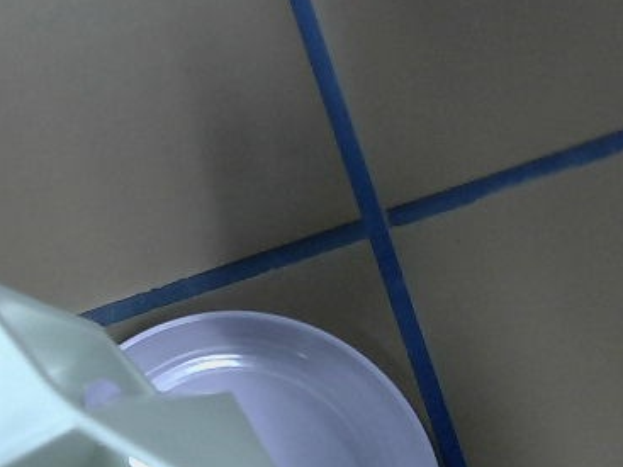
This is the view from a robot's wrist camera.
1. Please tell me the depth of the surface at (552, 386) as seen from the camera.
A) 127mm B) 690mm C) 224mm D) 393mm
D
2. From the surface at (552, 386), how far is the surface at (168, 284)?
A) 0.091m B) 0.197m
B
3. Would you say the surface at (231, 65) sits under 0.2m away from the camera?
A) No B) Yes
A
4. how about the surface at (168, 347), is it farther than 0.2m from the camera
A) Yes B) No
A
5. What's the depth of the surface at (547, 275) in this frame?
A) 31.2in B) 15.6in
B
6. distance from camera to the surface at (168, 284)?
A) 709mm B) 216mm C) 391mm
C
